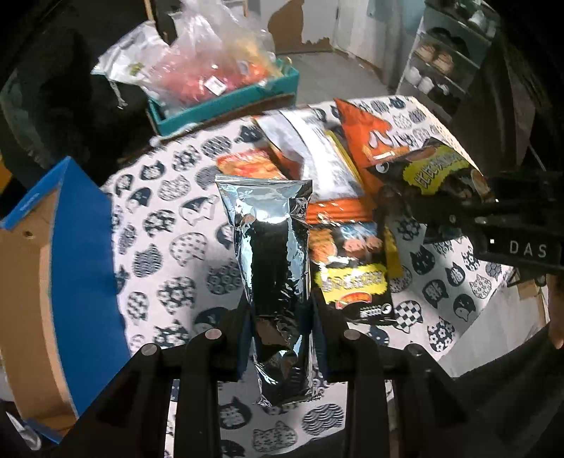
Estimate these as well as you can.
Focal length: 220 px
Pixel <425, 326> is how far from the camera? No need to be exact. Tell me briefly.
Somewhere near 7 inches.
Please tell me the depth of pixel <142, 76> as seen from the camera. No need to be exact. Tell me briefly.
It's about 12 inches away.
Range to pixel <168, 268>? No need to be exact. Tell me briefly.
Roughly 8 inches from the viewpoint.
